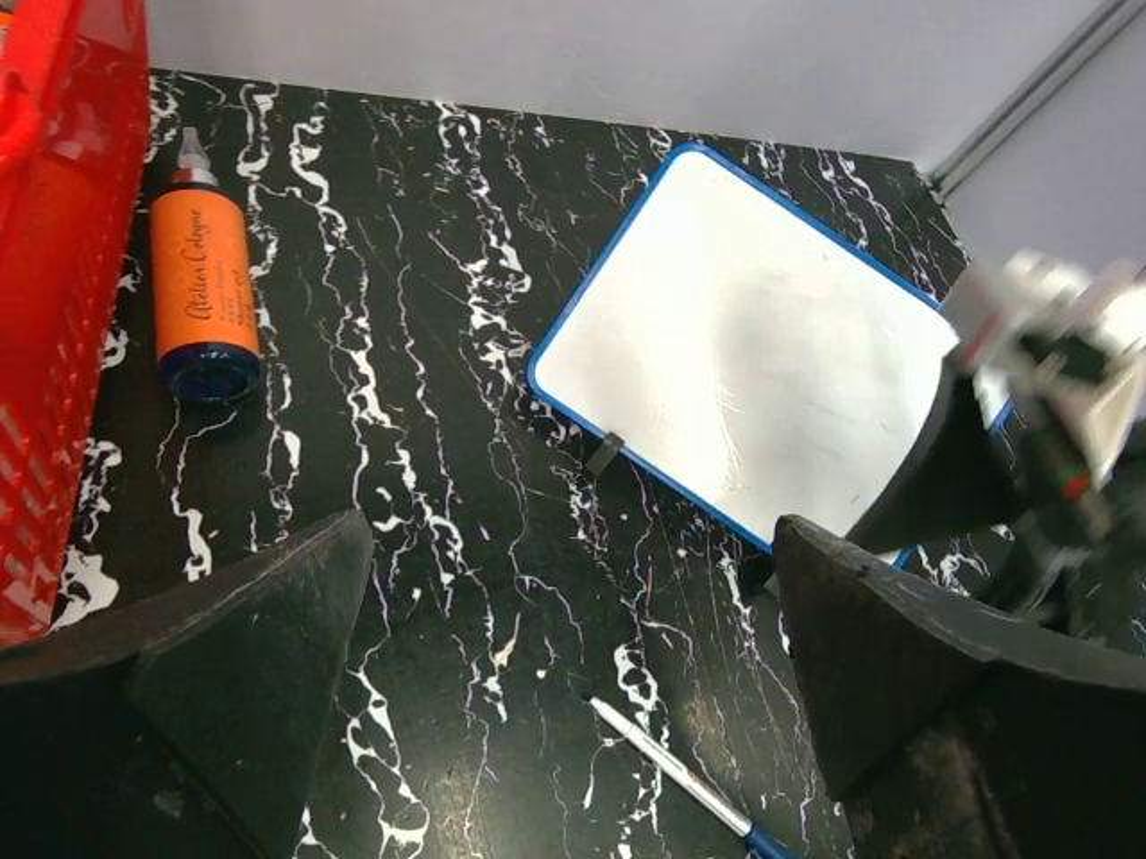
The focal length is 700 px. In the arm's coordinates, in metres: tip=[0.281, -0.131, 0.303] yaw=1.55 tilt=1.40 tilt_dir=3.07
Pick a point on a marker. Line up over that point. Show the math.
Marker: pixel (693, 786)
Spot straight below the gripper: (397, 718)
Gap right in the image: about 0.181 m
Gap up in the image: about -0.029 m
Image right, in the arm's axes = (cos(yaw), sin(yaw)) = (cos(1.55), sin(1.55)) = (0.021, 1.000)
Image up, in the arm's axes = (-sin(yaw), cos(yaw)) = (-1.000, 0.021)
Move = gap right * image right + gap up * image up = 0.181 * (0.021, 1.000) + (-0.029) * (-1.000, 0.021) = (0.033, 0.180) m
Goal = tip + move = (0.281, -0.131) + (0.033, 0.180) = (0.314, 0.049) m
Distance to move = sqrt(0.033^2 + 0.180^2) = 0.183 m
Lined up to begin with (within 0.02 m)? 0.183 >= 0.02, so no
